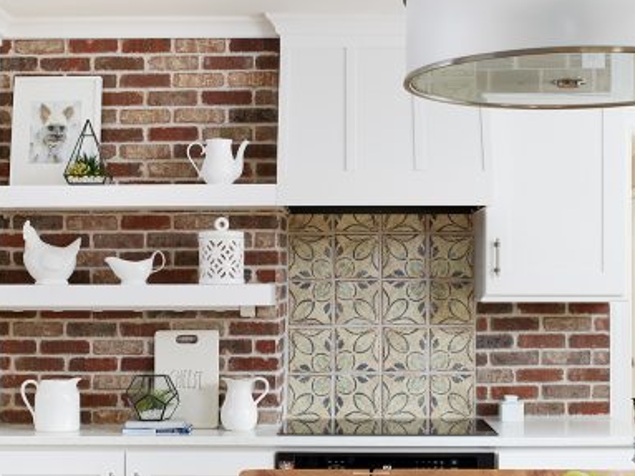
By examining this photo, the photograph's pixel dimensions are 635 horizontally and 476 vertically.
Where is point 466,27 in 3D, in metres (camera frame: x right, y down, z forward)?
(0.22, -0.30, 1.63)

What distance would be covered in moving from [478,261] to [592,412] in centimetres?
76

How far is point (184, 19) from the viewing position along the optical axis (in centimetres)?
425

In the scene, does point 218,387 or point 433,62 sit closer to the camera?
point 433,62

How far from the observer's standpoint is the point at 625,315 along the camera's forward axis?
4.36 meters

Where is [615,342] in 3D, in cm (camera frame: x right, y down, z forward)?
(118, 41, 435)

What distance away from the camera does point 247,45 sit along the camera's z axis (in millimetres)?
4306

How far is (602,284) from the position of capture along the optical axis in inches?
161

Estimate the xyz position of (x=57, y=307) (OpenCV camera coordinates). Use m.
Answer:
(-0.96, 0.26, 4.11)

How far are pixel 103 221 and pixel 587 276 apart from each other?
1.87 metres

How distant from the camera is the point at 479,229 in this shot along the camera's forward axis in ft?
13.9

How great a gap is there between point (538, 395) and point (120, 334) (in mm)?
1663

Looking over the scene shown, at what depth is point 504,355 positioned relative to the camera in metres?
4.37

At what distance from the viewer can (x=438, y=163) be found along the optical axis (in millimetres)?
4043

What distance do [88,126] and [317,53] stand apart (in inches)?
36.3

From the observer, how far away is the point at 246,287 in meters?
4.04

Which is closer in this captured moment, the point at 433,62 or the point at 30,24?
the point at 433,62

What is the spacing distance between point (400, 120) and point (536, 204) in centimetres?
59

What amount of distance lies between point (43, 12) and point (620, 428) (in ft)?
8.62

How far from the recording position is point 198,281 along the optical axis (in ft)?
14.2

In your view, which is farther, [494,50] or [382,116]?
[382,116]
